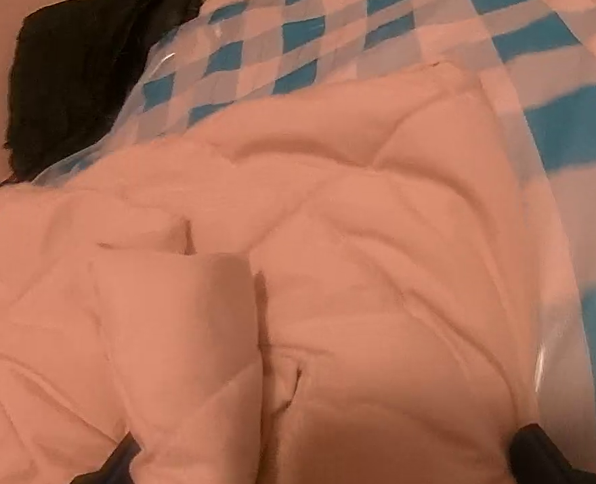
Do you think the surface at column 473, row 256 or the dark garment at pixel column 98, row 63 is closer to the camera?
surface at column 473, row 256

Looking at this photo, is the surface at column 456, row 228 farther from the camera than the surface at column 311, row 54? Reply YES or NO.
NO.

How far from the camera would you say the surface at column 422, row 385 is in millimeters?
97

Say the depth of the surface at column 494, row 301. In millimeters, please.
112

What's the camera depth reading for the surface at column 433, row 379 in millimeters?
98

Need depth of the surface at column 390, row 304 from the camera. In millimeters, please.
112

